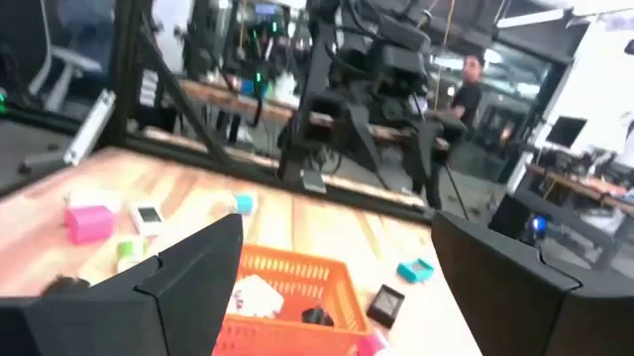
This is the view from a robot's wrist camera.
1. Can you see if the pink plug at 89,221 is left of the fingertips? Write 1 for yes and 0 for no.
1
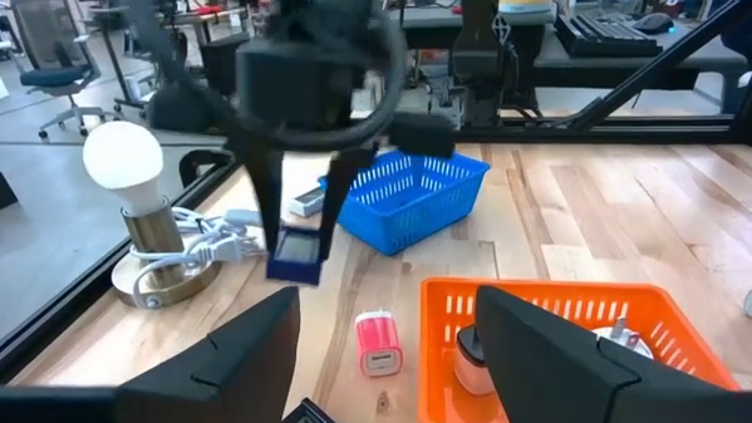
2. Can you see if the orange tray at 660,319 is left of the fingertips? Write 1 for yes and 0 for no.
0
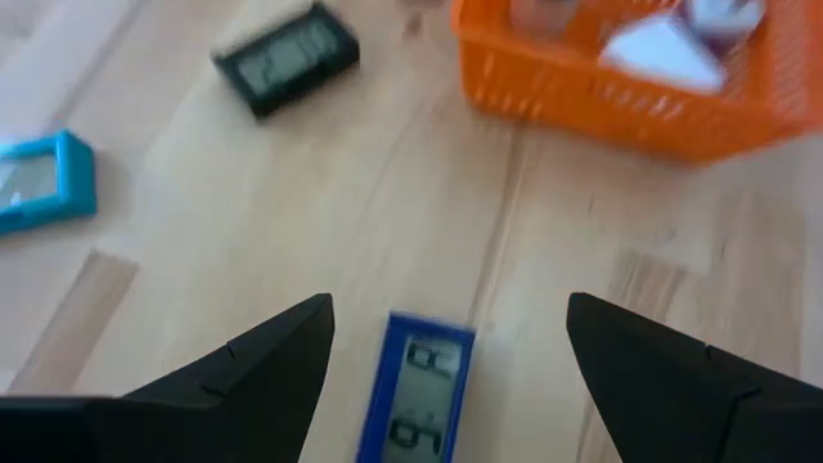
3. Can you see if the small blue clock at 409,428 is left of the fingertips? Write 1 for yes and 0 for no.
1
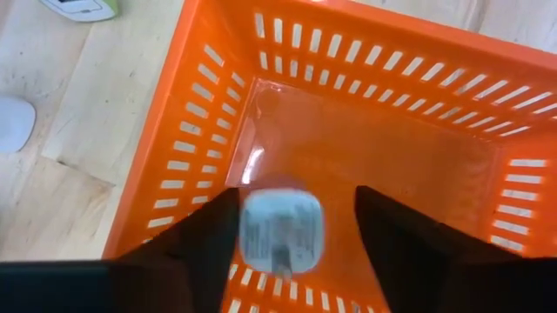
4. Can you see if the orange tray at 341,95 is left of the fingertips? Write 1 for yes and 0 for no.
0
